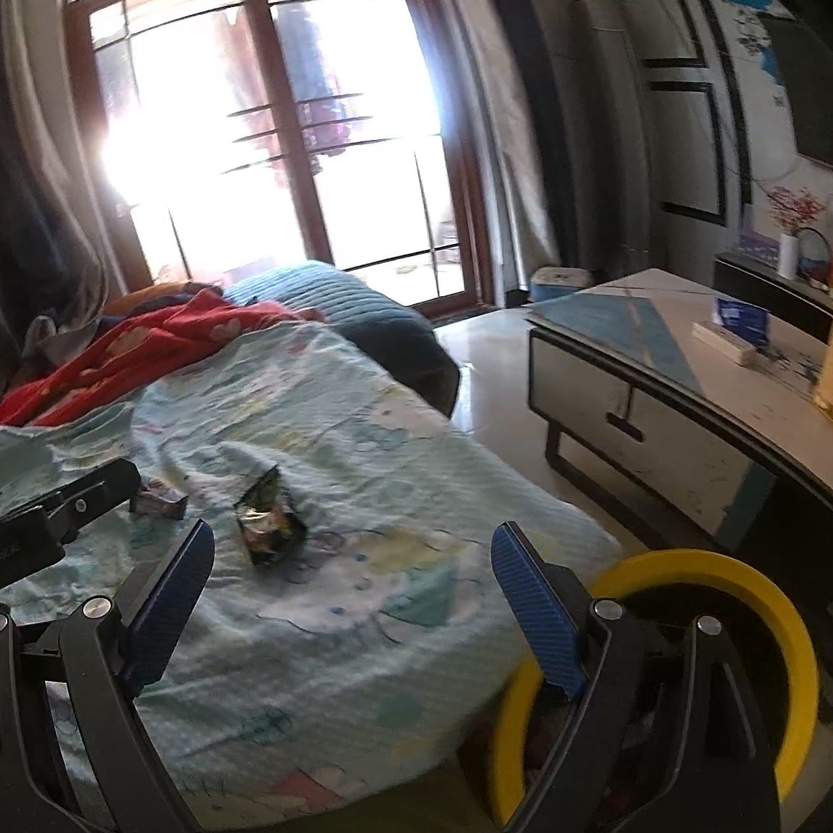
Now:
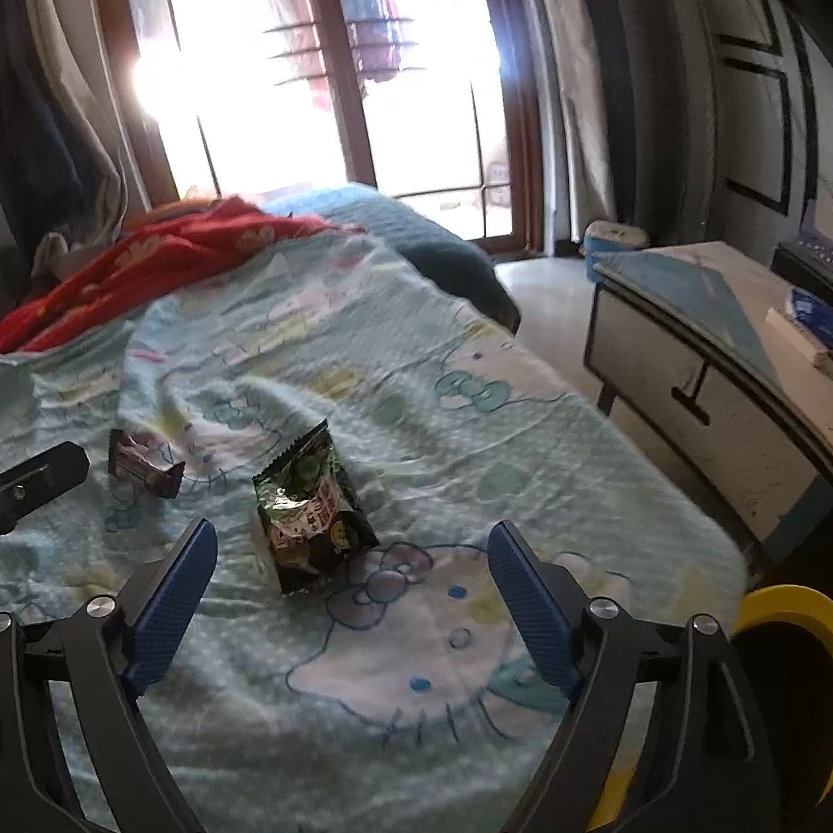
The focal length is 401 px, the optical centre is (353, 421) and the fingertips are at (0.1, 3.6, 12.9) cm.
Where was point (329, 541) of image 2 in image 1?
[281, 533]
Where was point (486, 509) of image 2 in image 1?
[380, 509]
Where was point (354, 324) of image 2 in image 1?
[300, 397]
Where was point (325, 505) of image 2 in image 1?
[279, 514]
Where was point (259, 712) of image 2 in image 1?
[239, 633]
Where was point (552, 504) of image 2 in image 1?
[427, 502]
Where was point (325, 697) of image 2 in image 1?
[279, 619]
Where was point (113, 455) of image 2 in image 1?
[133, 498]
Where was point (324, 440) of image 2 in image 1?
[276, 475]
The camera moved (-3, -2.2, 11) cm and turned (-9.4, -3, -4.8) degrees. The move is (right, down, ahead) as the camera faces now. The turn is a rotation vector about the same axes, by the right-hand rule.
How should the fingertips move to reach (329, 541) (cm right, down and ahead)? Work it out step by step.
Same point in image 1: (281, 533)
Lens distortion: small
With the camera's turn undone = (281, 533) rotated by (9.4, 3, 4.8) degrees = (298, 459)
Disparity in y = 459 - 541 = -82 px
Pixels from centre = 459 - 421 = 38 px
Depth = (focal length * move down - pixels from centre * move ahead) / disparity = (401 * (-2.2) - 38 * 11) / (-82) = (-882.2 - 418) / (-82) = -1300.2 / (-82) = 15.9 cm
Right of the camera = (x - centre x) * depth / focal length = (329 - 353) * 15.9 / 401 = -1.0 cm
Down from the camera = (y - centre y) * depth / focal length = (541 - 421) * 15.9 / 401 = 4.8 cm
Offset = (right, down, depth) - fingertips = (-1.0, 4.8, 15.9) - (0.1, 3.6, 12.9) = (-1.1, 1.2, 3.0) cm
Between the fingers? no
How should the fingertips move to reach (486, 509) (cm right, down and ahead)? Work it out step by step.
Same point in image 1: (380, 509)
Lens distortion: too large to triangulate
Depth by eye: about 17.3 cm
Right of the camera: about 6.1 cm
Down from the camera: about 4.0 cm
Offset = (right, down, depth) - fingertips = (6.1, 4.0, 17.3) - (0.1, 3.6, 12.9) = (6.0, 0.4, 4.4) cm
Between the fingers? no
